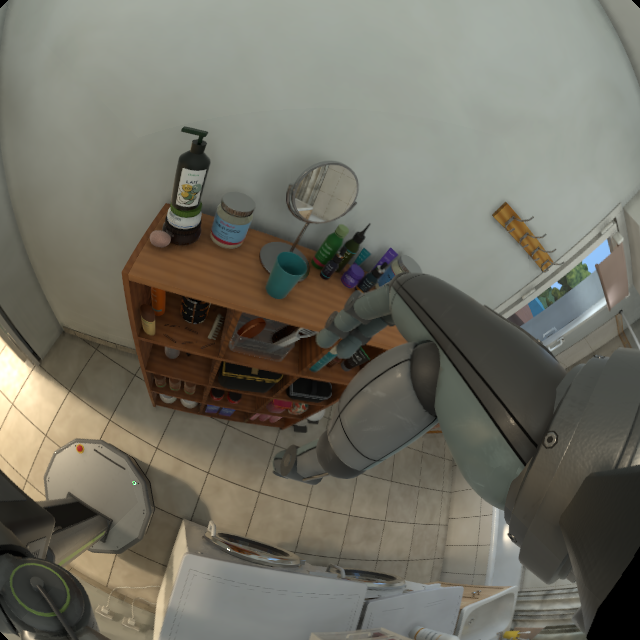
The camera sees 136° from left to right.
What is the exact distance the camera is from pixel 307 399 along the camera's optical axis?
3.767ft

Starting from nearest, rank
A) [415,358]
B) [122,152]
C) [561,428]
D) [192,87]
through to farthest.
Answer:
[561,428], [415,358], [192,87], [122,152]

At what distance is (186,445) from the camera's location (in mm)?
1319

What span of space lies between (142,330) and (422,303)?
0.848 meters

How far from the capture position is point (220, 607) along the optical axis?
1.324 feet

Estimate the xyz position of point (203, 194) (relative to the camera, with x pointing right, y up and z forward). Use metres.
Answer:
(-0.329, 0.355, 0.656)

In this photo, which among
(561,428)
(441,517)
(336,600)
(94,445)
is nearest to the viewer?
(561,428)

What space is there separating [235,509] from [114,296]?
1.314 m

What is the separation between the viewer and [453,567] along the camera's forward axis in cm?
138.9

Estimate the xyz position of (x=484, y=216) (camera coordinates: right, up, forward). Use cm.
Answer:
(53.5, 33.6, 71.9)

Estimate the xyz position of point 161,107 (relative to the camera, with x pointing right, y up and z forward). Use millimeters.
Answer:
(-383, 514, 427)

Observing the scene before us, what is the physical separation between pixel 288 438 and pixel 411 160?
166.1 centimetres

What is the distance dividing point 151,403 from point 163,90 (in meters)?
1.543

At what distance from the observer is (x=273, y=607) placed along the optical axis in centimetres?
46.1

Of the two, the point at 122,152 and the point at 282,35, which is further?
the point at 122,152

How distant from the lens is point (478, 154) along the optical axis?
549 mm

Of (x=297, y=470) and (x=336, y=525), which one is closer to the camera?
(x=297, y=470)

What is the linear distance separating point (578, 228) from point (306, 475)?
128.3 centimetres

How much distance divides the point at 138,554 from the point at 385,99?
6.969 feet

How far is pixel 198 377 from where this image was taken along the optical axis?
0.994m

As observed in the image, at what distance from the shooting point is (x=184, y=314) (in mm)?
789

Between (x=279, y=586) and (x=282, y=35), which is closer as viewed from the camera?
(x=282, y=35)

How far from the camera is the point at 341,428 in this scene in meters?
0.098
